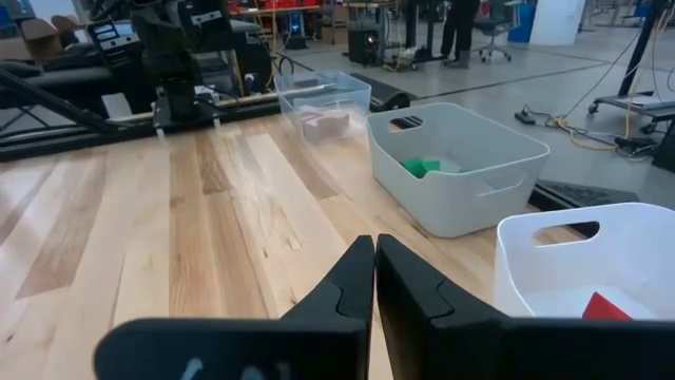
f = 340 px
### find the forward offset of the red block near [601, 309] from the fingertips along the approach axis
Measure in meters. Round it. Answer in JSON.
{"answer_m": 0.09}

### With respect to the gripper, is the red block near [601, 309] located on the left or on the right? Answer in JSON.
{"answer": "right"}

